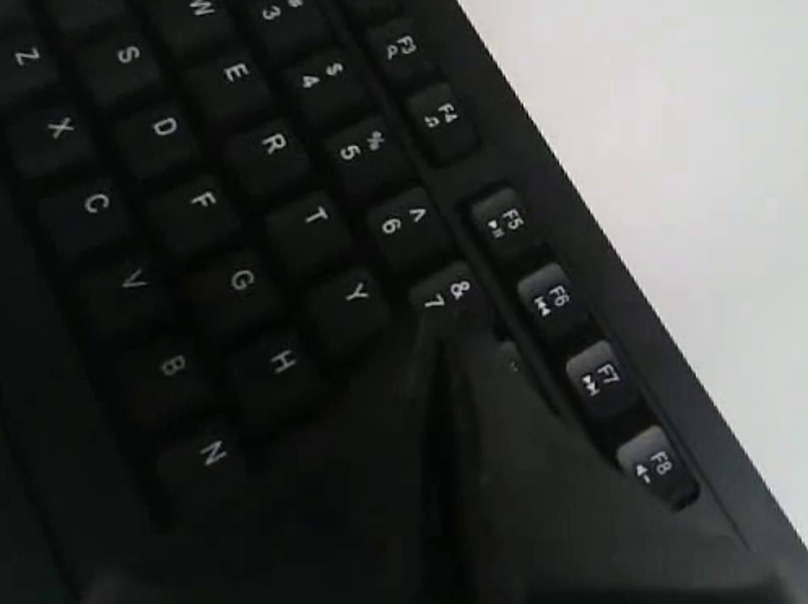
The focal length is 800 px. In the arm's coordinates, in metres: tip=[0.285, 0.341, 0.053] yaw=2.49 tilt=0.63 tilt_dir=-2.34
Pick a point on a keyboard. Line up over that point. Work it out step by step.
Keyboard: pixel (220, 138)
Spot straight below the gripper: (412, 415)
Error right in the image ≈ -0.043 m
Error up in the image ≈ 0.056 m
Image right, in the arm's axes = (cos(yaw), sin(yaw)) = (cos(2.49), sin(2.49)) = (-0.795, 0.606)
Image up, in the arm's axes = (-sin(yaw), cos(yaw)) = (-0.606, -0.795)
Move = error right × image right + error up × image up = -0.043 × (-0.795, 0.606) + 0.056 × (-0.606, -0.795) = (0.000, -0.071) m
New position = tip + move = (0.285, 0.341) + (0.000, -0.071) = (0.285, 0.270) m
Length of the move = √(0.000² + (-0.071)²) = 0.071 m
Lined up to begin with (within 0.02 m)? 0.071 ≥ 0.02, so no
